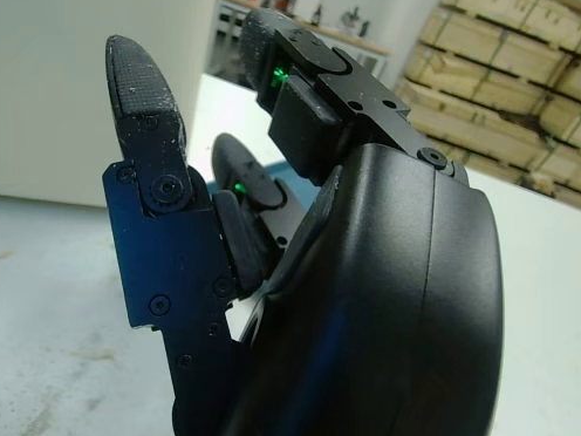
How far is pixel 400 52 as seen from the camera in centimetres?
338.6

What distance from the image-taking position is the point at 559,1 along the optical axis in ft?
9.04

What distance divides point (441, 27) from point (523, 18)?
57.3 cm

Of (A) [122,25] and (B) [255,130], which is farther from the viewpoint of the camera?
(B) [255,130]

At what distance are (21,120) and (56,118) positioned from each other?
1.8 centimetres

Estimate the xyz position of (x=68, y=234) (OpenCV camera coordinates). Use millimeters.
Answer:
(-132, 10, 196)

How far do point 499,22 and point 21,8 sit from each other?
345.4 cm

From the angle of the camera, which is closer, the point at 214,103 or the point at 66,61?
the point at 66,61

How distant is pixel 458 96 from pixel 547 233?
2.93 meters

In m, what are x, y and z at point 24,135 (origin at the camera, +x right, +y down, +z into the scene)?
(-0.142, -0.044, 0.174)

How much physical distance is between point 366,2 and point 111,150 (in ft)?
14.53

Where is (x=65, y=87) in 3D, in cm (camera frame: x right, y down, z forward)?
(-11.4, -6.6, 16.7)

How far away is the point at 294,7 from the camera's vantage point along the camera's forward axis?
3.24m

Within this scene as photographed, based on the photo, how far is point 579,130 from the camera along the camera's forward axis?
277.4cm

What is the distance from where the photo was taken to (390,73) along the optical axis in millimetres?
3449

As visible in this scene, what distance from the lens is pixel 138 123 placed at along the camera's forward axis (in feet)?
0.27

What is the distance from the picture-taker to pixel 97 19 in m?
0.16

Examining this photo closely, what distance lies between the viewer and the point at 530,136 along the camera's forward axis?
283.8 cm

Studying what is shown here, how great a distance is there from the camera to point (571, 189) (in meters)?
3.01

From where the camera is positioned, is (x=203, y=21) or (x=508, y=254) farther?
(x=508, y=254)

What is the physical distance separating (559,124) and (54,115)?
3.49m
